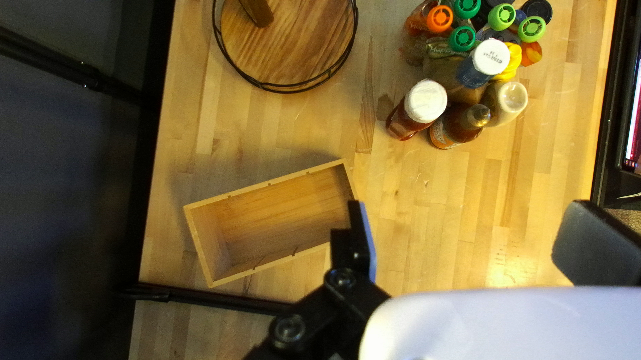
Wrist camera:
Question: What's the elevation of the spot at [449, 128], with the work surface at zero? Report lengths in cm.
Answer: Its height is 10.5 centimetres.

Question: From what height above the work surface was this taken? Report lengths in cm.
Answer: It's 61.8 centimetres up.

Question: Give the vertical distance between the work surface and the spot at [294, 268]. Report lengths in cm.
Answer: Its height is 0.0 centimetres.

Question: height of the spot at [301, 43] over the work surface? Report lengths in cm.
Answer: It's 2.4 centimetres up.

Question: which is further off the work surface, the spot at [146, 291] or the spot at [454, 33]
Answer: It's the spot at [454, 33].

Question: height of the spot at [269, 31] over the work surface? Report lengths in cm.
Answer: Its height is 2.4 centimetres.

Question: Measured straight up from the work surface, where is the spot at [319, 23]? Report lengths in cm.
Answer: Its height is 2.4 centimetres.

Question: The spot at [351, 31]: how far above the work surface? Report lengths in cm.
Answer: Its height is 2.3 centimetres.

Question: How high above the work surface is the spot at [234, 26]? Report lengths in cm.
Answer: Its height is 2.4 centimetres.

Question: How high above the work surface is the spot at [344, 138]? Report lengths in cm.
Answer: Its height is 0.0 centimetres.

